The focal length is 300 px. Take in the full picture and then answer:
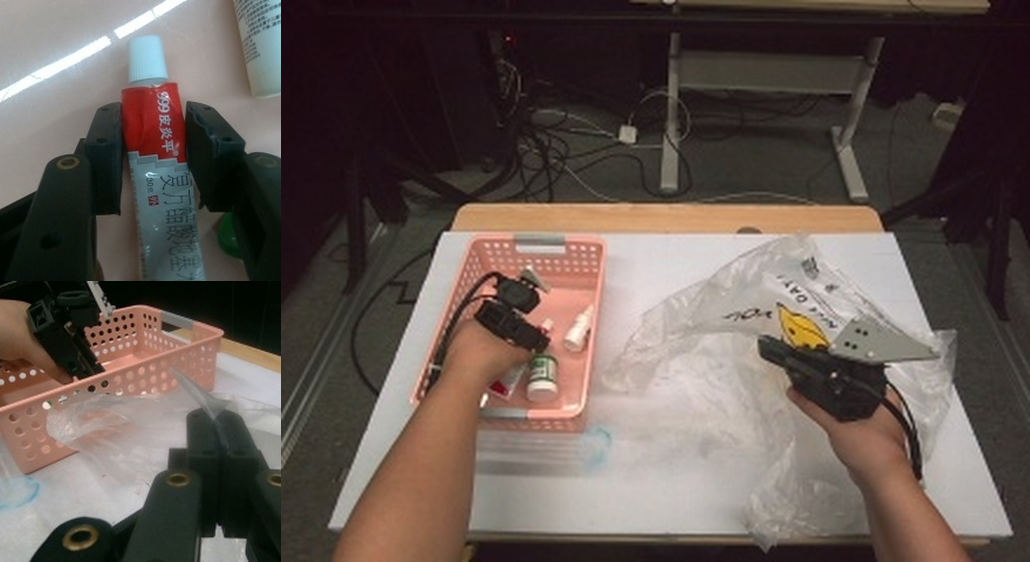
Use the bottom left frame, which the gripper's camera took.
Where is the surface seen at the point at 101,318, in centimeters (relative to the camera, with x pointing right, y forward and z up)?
(-6.1, 49.6, 16.6)

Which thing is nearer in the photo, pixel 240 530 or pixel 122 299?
pixel 240 530

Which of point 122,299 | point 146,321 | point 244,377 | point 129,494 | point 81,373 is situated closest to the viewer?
point 129,494

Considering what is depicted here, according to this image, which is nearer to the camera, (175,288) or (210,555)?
(210,555)

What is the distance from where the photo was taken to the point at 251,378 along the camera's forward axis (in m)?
0.435

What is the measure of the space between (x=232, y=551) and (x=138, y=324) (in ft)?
1.383

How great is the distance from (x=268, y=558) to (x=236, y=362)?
466mm

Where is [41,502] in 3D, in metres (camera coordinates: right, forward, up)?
(-0.088, 0.286, -0.074)

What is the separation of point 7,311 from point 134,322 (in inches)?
9.40

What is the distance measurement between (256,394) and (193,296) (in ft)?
4.046

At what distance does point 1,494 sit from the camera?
0.302 m

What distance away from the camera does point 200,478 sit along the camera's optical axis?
2.79 inches

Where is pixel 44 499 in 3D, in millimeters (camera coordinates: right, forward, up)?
(-87, 289, -72)

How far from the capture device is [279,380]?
16.66 inches

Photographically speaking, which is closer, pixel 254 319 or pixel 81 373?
pixel 81 373

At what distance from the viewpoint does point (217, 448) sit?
0.083m

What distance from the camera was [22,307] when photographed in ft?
1.186

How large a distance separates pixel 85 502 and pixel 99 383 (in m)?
0.116

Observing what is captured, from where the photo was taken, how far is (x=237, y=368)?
0.467 meters

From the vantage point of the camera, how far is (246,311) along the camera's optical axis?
134.1 centimetres

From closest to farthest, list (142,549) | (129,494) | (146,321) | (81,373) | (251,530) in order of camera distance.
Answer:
1. (142,549)
2. (251,530)
3. (129,494)
4. (81,373)
5. (146,321)

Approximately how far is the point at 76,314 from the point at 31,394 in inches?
6.45

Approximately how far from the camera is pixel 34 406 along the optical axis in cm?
28.5
